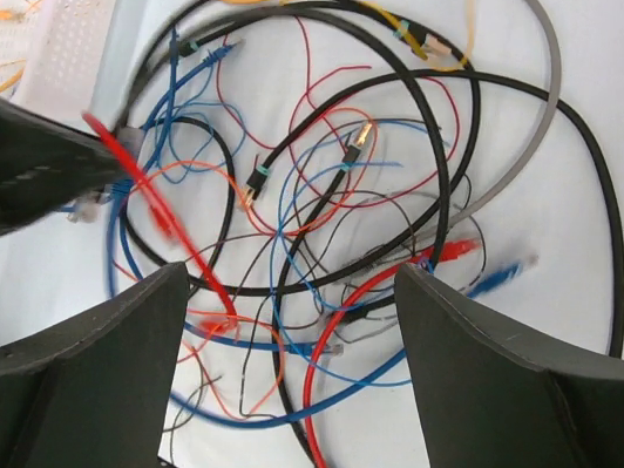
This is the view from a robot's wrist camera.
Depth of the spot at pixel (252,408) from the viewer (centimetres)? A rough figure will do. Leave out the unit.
39
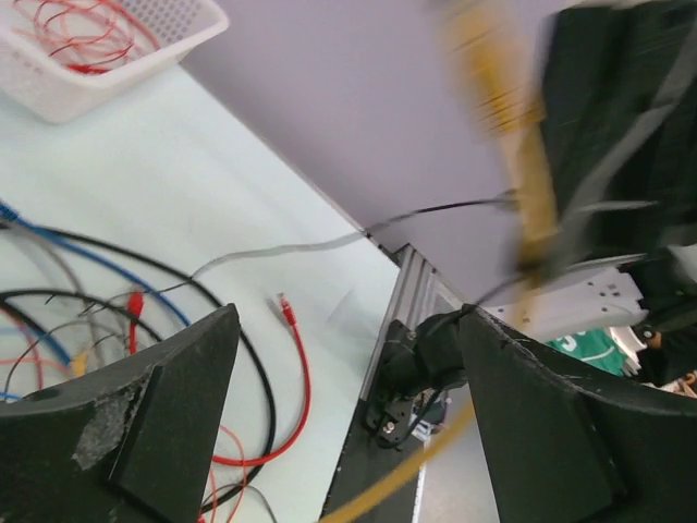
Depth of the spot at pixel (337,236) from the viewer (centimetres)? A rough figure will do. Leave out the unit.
71
